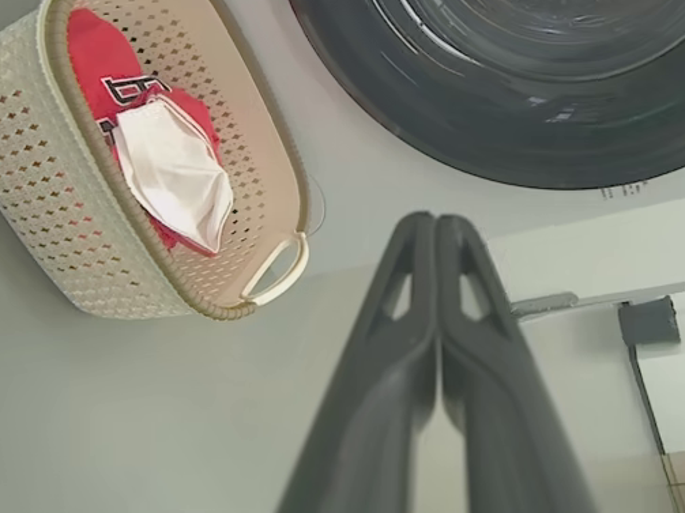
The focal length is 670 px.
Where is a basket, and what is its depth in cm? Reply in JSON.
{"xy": [38, 151], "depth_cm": 42.7}
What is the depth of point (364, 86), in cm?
56.2
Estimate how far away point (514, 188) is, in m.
0.636
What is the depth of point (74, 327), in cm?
52.9
